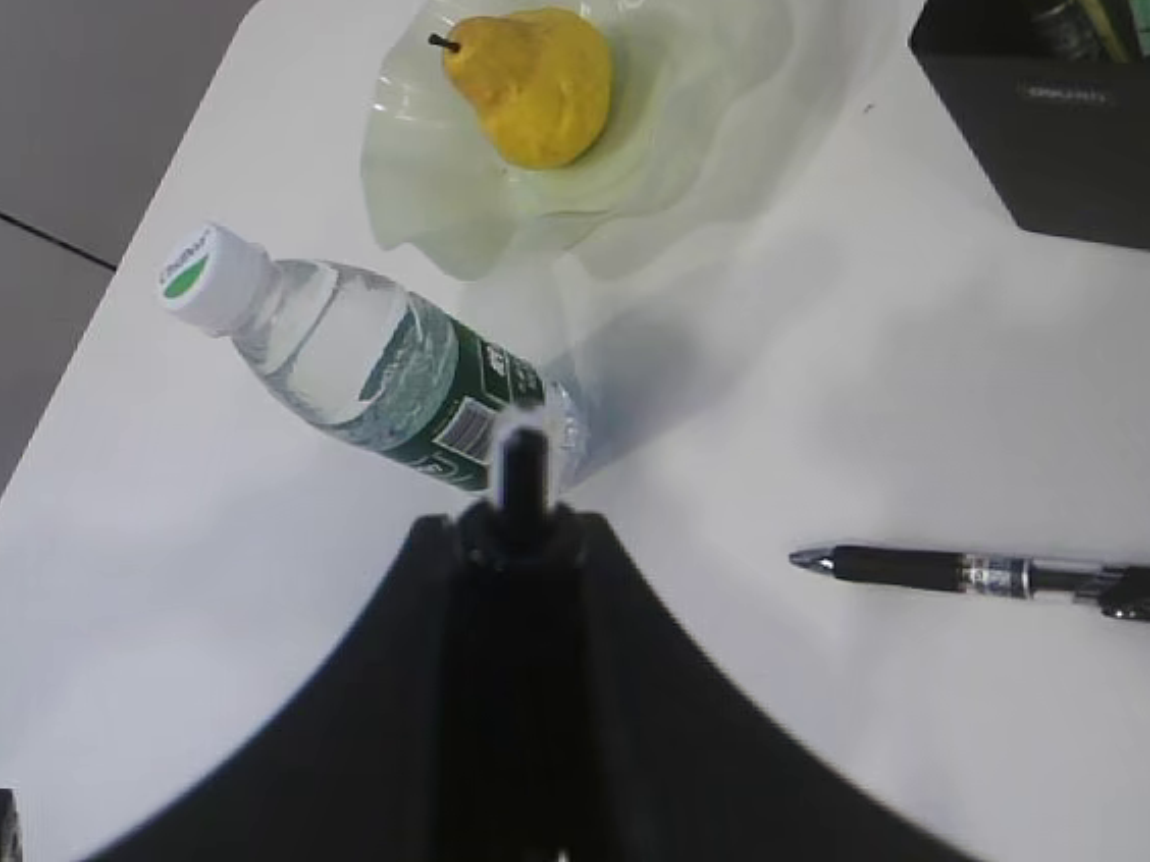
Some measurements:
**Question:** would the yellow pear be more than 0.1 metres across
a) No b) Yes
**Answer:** a

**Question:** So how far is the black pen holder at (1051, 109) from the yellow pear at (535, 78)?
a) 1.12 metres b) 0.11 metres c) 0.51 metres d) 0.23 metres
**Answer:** d

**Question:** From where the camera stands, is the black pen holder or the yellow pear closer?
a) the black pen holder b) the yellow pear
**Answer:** a

